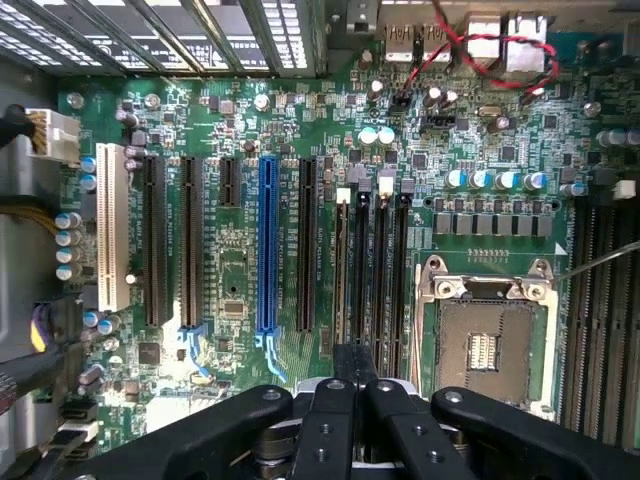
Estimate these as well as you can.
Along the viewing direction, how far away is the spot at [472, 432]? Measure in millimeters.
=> 95
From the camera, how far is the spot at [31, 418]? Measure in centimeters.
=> 20.8
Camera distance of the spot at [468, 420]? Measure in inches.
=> 3.7
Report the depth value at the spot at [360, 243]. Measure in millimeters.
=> 205
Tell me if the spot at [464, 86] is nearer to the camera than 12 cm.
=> No
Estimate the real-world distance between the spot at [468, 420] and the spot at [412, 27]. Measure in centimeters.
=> 16.7
